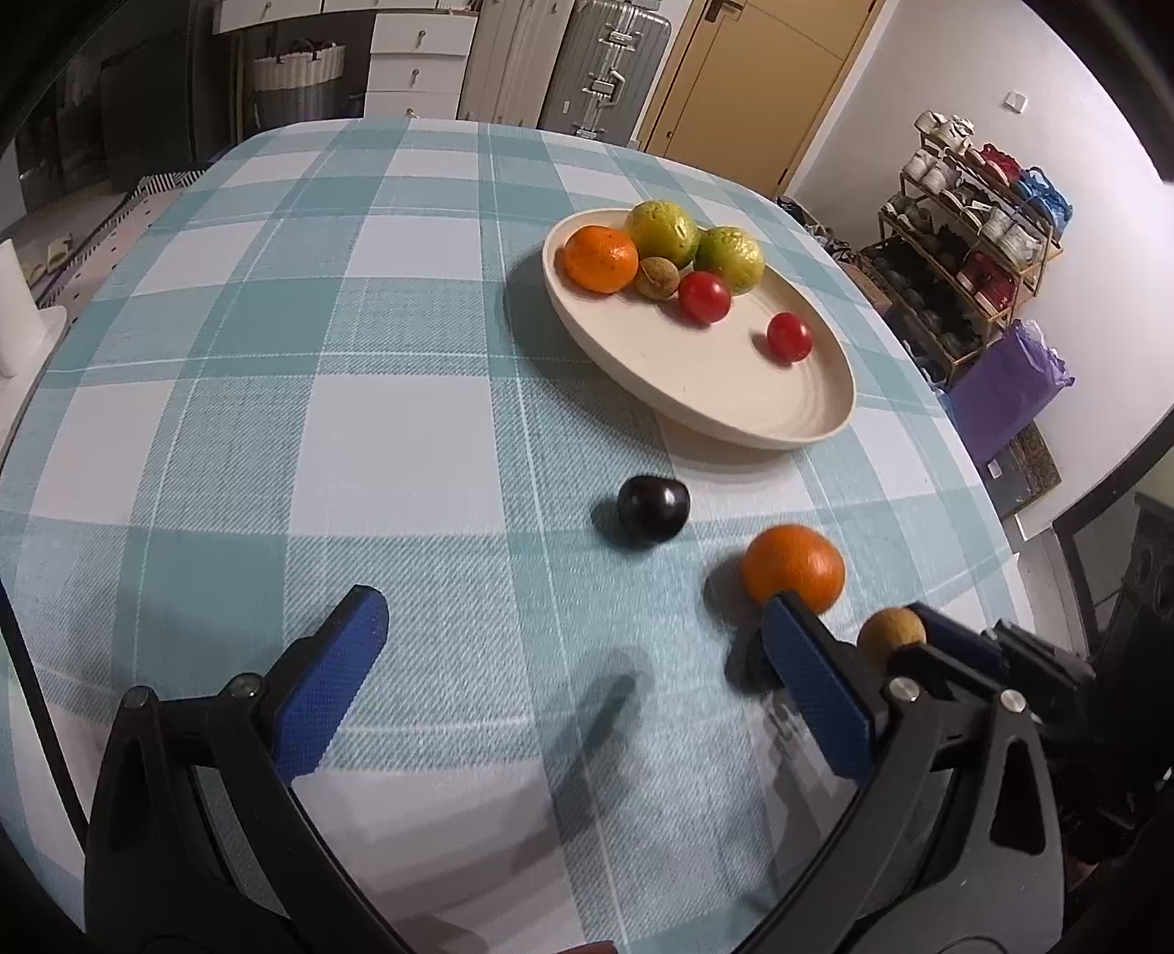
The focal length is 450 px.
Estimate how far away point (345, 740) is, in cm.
9.9
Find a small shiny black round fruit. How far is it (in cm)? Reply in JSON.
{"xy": [654, 505], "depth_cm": 15.2}
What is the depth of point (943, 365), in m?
1.186
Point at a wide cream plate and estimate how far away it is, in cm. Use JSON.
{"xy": [715, 379], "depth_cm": 22.7}
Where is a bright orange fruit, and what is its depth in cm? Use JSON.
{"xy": [601, 260], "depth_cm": 21.8}
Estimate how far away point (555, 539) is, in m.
0.157
